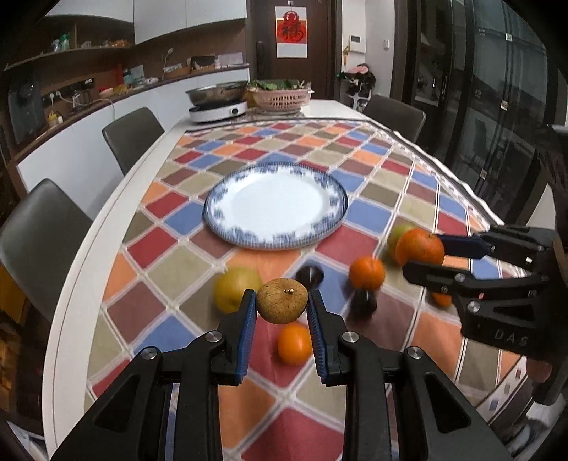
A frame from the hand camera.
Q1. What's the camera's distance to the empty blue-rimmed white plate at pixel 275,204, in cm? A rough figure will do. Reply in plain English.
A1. The distance between the lens and the empty blue-rimmed white plate at pixel 275,204 is 33 centimeters.

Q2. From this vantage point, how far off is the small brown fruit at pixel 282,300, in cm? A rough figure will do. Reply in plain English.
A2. The camera is separated from the small brown fruit at pixel 282,300 by 10 centimeters.

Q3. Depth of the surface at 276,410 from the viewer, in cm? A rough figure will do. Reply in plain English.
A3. From where the picture was taken, the surface at 276,410 is about 14 centimeters away.

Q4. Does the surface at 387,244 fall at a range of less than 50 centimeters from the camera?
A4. Yes

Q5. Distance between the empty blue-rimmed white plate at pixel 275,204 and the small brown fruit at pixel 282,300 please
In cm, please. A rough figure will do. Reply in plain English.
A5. The segment joining the empty blue-rimmed white plate at pixel 275,204 and the small brown fruit at pixel 282,300 has a length of 25 centimeters.

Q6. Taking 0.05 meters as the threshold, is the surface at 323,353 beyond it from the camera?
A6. Yes

